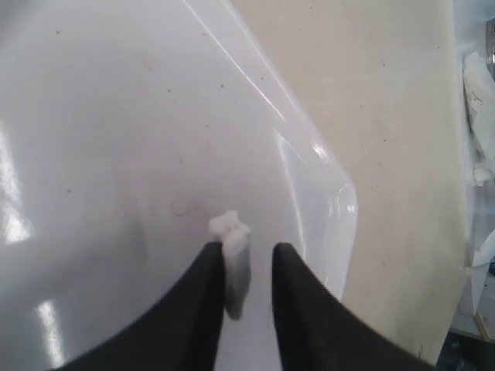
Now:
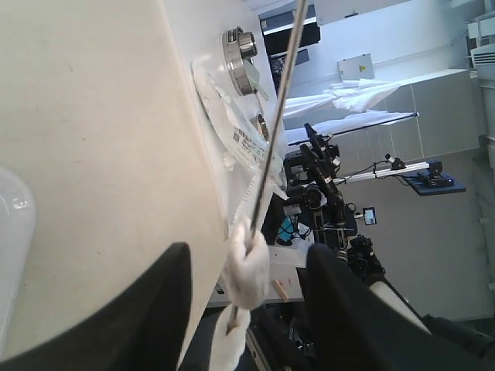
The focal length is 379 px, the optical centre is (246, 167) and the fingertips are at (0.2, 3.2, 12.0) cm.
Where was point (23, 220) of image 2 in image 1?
[349, 224]
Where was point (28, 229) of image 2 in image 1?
[351, 231]
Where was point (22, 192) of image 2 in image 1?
[353, 197]
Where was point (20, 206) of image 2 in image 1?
[350, 209]
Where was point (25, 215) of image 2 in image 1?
[350, 219]
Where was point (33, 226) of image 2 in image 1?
[354, 229]
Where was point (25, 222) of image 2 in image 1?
[350, 226]
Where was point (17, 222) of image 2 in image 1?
[344, 225]
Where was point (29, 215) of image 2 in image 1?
[353, 219]
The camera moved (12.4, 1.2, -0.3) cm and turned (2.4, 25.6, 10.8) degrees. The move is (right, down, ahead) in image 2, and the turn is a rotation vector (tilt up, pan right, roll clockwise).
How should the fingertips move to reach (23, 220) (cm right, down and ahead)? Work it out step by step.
In image 1: (349, 224)
Lens distortion: small
With the camera's turn undone = (349, 224) rotated by (-2.4, -25.6, -10.8) degrees = (188, 235)
Shift in x = 188 - 23 = 165 px
Pixels from centre = 188 - 246 = -58 px
Depth = (focal length × move right - pixels from centre × move ahead) / shift = (379 × 12.4 - (-58) × (-0.3)) / 165 = (4699.6 - 17.4) / 165 = 4682.2 / 165 = 28.4 cm
Right of the camera ≈ -16.5 cm
Down from the camera ≈ 3.9 cm
Offset = (right, down, depth) - fingertips = (-16.5, 3.9, 28.4) - (0.2, 3.2, 12.0) = (-16.7, 0.7, 16.4) cm
Between the fingers? no
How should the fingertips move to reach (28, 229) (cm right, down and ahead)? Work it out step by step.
In image 1: (351, 231)
Lens distortion: small
With the camera's turn undone = (351, 231) rotated by (-2.4, -25.6, -10.8) degrees = (191, 241)
Shift in x = 191 - 28 = 163 px
Pixels from centre = 191 - 246 = -55 px
Depth = (focal length × move right - pixels from centre × move ahead) / shift = (379 × 12.4 - (-55) × (-0.3)) / 163 = (4699.6 - 16.5) / 163 = 4683.1 / 163 = 28.7 cm
Right of the camera ≈ -16.3 cm
Down from the camera ≈ 4.6 cm
Offset = (right, down, depth) - fingertips = (-16.3, 4.6, 28.7) - (0.2, 3.2, 12.0) = (-16.5, 1.4, 16.7) cm
Between the fingers? no
